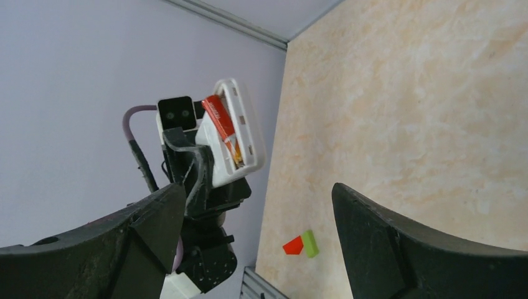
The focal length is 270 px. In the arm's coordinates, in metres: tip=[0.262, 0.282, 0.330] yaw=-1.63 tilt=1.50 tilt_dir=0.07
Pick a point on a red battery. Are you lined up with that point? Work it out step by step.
Red battery: at (219, 124)
Where the gripper would land, going straight down: (523, 248)
Error right in the picture ≈ 0.001 m
Error up in the picture ≈ 0.035 m
Picture right, in the arm's axes = (cos(yaw), sin(yaw)) = (cos(-1.63), sin(-1.63)) = (-0.059, -0.998)
Picture up, in the arm's axes = (-sin(yaw), cos(yaw)) = (0.998, -0.059)
Move = error right × picture right + error up × picture up = 0.001 × (-0.059, -0.998) + 0.035 × (0.998, -0.059) = (0.035, -0.003) m
Target = tip + move = (0.262, 0.282) + (0.035, -0.003) = (0.297, 0.279) m
Length of the move = √(0.035² + (-0.003)²) = 0.035 m
Lined up (within 0.02 m)? 0.035 ≥ 0.02, so no
